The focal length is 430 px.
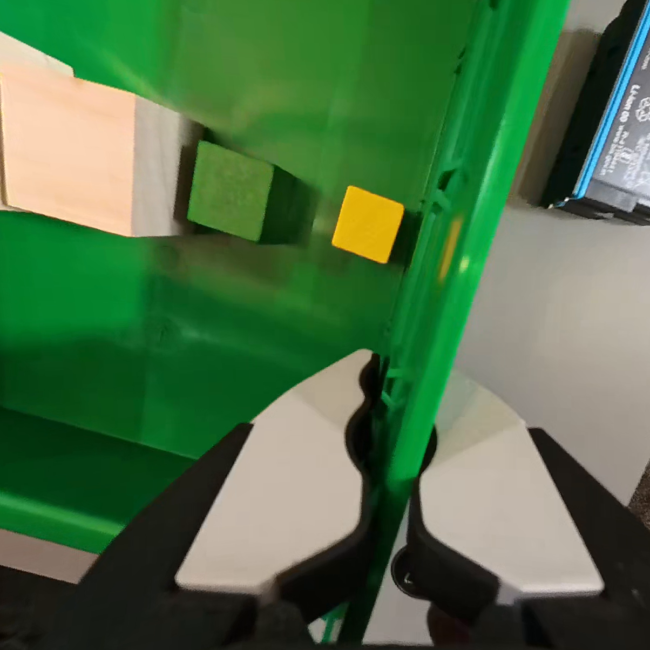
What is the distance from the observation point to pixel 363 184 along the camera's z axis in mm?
168

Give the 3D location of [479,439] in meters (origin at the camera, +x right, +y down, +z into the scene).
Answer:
(0.034, 0.024, 0.087)

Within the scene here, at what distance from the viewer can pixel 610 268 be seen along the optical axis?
0.505 feet

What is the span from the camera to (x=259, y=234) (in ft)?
0.506

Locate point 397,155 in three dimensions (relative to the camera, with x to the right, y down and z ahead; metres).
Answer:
(0.028, -0.060, 0.164)

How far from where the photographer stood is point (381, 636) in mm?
204

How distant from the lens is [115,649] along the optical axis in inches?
2.23

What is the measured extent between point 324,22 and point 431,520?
0.164 m

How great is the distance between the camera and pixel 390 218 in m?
0.146

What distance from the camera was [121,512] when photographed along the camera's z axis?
0.171m

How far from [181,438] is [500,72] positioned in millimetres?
185

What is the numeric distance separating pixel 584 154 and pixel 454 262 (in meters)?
0.091

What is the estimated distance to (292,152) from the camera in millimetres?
172

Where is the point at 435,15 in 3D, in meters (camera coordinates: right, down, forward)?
(0.038, -0.101, 0.154)

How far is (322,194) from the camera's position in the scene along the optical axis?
17.2cm

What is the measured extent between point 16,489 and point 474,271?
0.186m
